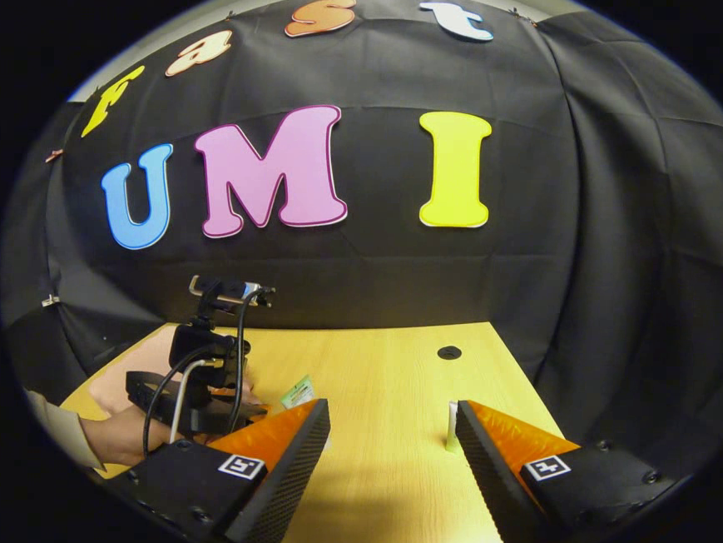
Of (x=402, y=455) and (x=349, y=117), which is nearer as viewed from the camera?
(x=402, y=455)

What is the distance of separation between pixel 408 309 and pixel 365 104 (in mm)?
562

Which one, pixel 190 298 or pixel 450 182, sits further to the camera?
pixel 190 298

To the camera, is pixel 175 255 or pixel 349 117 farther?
pixel 175 255

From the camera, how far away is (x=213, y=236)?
0.580 m

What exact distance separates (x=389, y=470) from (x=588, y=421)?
0.699 meters

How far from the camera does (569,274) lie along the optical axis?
588 mm

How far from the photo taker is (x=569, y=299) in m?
0.590

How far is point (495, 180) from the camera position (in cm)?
52.4

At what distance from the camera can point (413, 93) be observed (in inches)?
18.10

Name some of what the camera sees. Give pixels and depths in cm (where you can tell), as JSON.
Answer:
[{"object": "grey-green tube", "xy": [298, 393], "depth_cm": 28.6}, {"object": "thin tube", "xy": [450, 425]}, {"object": "suitcase", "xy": [105, 383]}]

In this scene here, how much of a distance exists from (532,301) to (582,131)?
58.6 centimetres

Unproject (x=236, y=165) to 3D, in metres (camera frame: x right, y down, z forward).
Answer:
(-0.284, -0.272, 0.512)

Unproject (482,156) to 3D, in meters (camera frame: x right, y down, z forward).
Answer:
(0.261, -0.297, 0.507)

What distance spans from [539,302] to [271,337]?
2.501 ft

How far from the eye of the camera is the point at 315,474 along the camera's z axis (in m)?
0.269

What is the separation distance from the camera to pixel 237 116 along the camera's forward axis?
469mm

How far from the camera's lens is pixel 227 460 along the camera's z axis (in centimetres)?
6.4
